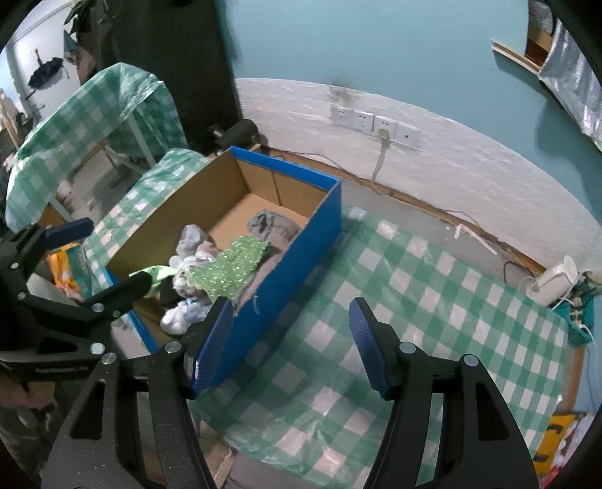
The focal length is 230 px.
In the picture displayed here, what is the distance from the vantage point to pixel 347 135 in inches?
32.48

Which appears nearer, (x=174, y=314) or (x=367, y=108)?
(x=174, y=314)

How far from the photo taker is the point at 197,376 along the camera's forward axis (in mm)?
65

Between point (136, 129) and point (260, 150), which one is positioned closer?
point (136, 129)

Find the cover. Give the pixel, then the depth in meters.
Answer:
[433,320], 0.289 meters

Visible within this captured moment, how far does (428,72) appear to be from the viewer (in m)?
0.456

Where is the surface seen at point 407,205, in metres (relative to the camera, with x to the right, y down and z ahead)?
(0.483, -0.157, 0.873)

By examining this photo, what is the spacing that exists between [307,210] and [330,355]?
0.750 feet

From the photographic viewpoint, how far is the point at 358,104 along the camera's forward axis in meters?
0.692

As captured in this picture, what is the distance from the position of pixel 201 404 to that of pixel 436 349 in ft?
1.118

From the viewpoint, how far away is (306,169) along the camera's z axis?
306 mm

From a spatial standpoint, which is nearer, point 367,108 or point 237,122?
point 367,108

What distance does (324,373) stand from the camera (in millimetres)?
264

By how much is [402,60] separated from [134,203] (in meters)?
0.866

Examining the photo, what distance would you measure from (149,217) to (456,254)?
95.9 cm

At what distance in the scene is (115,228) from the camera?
46.4 centimetres

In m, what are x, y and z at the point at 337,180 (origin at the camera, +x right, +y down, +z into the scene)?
(0.059, -0.081, 0.284)

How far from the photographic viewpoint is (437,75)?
44.3cm
